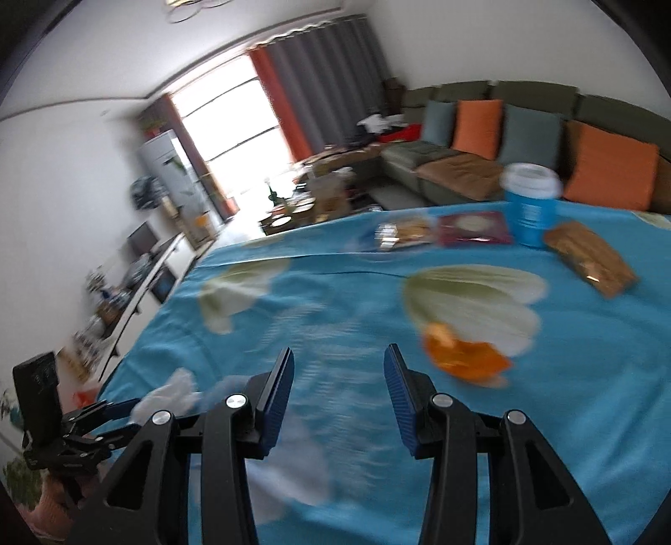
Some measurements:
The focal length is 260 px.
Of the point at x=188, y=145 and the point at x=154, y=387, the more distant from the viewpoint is the point at x=188, y=145.
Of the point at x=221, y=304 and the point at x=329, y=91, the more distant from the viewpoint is the point at x=329, y=91.
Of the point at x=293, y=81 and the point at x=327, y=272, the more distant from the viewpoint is the point at x=293, y=81.
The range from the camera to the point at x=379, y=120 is two hundred thirty-three centimetres.
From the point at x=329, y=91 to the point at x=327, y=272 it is three hundred fifty-six centimetres.
